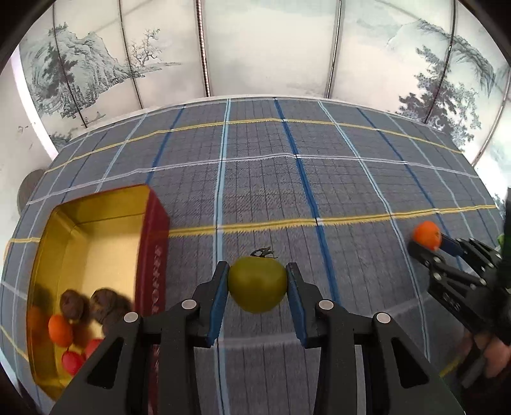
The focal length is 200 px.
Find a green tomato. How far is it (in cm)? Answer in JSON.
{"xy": [257, 285], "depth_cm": 9.9}
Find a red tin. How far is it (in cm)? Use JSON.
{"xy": [156, 242], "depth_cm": 15.7}
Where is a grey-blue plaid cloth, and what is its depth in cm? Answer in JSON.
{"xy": [287, 178], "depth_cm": 23.4}
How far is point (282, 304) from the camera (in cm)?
15.2
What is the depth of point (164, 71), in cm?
62.5
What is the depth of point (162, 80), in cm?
66.4
